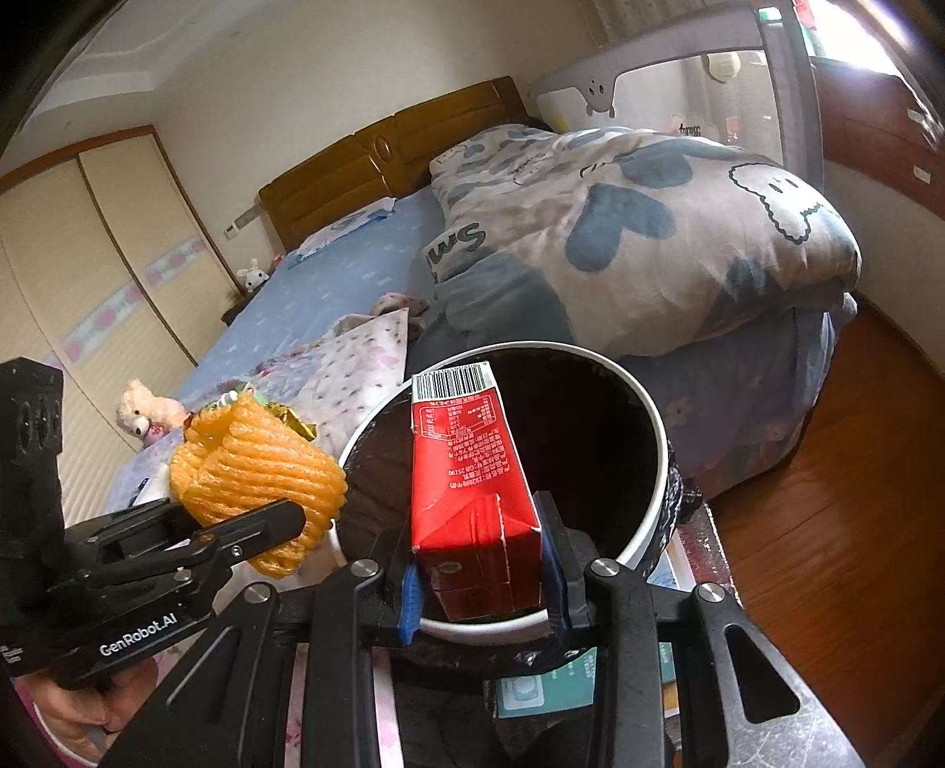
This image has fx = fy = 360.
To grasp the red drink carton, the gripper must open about three centimetres.
